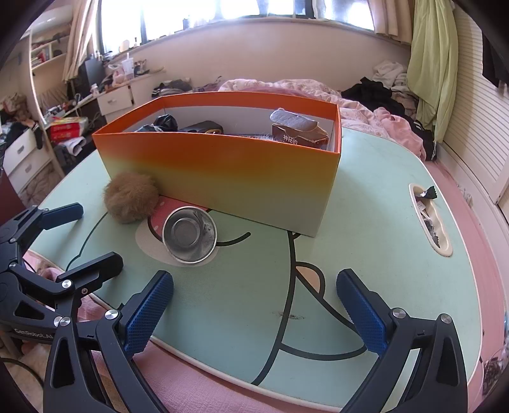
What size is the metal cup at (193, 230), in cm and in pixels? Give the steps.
Actual size ≈ 4.3 cm
Edges: (170, 254), (209, 214)
Apparent size = √((209 − 170)² + (254 − 214)²) = 56 px
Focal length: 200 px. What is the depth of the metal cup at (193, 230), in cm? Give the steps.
Distance from the camera = focal length × actual size ÷ apparent size = 200 × 4.3 ÷ 56 = 15.4 cm
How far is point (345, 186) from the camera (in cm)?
19.6
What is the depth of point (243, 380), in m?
0.08
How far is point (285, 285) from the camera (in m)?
0.12
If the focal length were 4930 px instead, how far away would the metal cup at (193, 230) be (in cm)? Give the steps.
Distance from the camera = focal length × actual size ÷ apparent size = 4930 × 4.3 ÷ 56 = 378.6 cm
